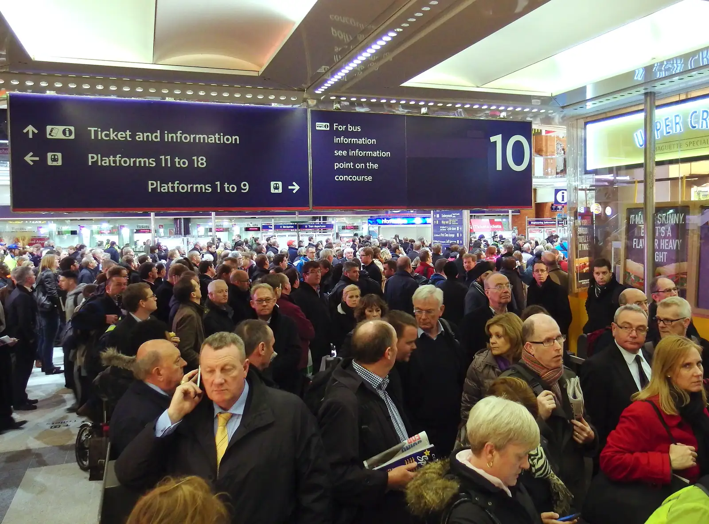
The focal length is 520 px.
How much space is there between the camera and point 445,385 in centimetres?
374

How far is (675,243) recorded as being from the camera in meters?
5.74

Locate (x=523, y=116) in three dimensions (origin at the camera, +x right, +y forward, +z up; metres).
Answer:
(1.64, 5.04, 1.40)

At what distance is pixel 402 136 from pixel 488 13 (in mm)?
1751

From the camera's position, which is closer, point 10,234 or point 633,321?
point 633,321

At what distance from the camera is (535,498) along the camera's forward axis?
2.35 metres

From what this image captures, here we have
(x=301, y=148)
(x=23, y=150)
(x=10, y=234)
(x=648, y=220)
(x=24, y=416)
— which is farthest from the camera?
(x=10, y=234)

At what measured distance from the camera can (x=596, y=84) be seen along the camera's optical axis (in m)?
4.62

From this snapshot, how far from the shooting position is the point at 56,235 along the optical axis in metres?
26.2

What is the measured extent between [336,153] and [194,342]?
2207 millimetres

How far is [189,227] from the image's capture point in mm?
27109

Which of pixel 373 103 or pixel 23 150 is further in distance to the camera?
pixel 373 103

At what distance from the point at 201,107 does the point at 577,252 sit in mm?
5058

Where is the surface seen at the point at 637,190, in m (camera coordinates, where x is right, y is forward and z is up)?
(3.43, 6.32, 0.86)

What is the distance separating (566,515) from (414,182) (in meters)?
2.89

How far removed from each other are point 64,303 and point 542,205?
24795 mm

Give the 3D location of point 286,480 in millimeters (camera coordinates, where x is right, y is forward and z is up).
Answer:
(-294, 2244, -938)

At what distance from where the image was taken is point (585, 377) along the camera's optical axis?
11.6ft

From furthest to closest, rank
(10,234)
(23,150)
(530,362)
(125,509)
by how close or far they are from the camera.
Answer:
1. (10,234)
2. (23,150)
3. (530,362)
4. (125,509)

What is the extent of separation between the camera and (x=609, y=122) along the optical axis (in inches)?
252

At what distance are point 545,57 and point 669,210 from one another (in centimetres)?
278

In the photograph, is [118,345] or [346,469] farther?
[118,345]

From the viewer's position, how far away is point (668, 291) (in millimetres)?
5066
